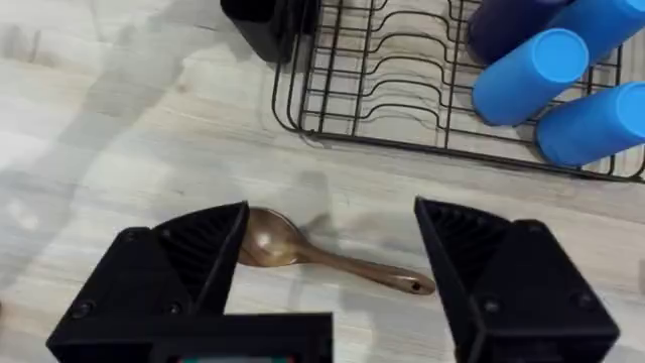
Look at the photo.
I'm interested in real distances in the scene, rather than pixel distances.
> Checking: how far is the point at (282, 41) from the point at (331, 129)? No need to be exact.
5 inches
> Checking: how far is the point at (548, 72) from the point at (463, 158)? No need to be exact.
6 inches
> Checking: how far is the point at (311, 266) from the point at (373, 319)? No need to be exact.
4 inches
> What depth would a depth sensor at the camera report for the point at (373, 319)? No need to be exact.
17 inches
